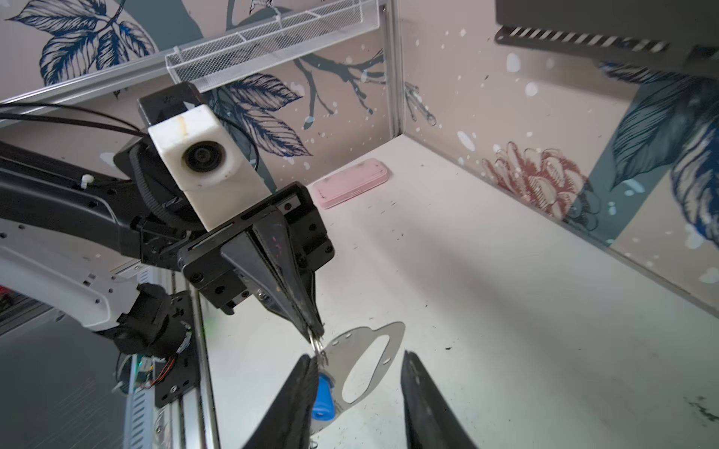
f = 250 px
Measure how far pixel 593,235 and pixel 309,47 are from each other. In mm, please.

About 706 millimeters, straight-line.

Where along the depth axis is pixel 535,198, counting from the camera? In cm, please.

Roughly 58.6 centimeters.

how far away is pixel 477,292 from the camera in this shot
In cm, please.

Somewhere near 46.1 centimeters.

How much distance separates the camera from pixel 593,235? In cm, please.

51.0 centimeters or so.

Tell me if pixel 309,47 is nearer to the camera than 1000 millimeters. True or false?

true

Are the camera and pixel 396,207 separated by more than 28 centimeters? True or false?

true

